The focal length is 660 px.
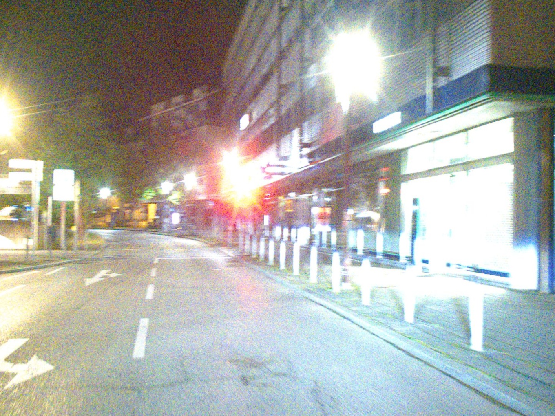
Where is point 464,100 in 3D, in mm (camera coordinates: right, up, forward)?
(3500, 1933, 12148)

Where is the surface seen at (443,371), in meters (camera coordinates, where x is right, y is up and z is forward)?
(1.66, -1.57, 6.49)

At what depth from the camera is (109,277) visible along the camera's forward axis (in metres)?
18.3

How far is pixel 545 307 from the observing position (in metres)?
10.4

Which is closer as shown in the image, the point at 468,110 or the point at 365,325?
the point at 365,325

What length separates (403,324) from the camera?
8.84 m

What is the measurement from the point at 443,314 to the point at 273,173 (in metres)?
21.2

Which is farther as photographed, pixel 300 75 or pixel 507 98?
pixel 300 75

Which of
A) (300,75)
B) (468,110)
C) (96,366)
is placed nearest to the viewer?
(96,366)

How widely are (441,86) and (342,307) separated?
5.39m

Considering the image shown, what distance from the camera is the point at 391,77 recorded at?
1669 centimetres

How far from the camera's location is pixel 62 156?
39.3 m

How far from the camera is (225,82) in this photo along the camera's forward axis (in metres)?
63.0

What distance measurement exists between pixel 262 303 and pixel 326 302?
47.8 inches

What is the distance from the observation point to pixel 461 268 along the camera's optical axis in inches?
639

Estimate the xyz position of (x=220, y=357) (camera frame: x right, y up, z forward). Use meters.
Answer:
(-0.64, -1.61, 7.49)

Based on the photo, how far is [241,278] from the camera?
17.2m

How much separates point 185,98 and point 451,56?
2750 inches

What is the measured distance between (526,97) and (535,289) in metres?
3.80

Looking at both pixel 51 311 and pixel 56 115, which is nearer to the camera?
pixel 51 311

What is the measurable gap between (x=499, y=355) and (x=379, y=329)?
217 centimetres

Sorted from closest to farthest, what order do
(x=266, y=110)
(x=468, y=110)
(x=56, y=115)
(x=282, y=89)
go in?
(x=468, y=110)
(x=282, y=89)
(x=266, y=110)
(x=56, y=115)

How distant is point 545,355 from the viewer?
6.73 metres
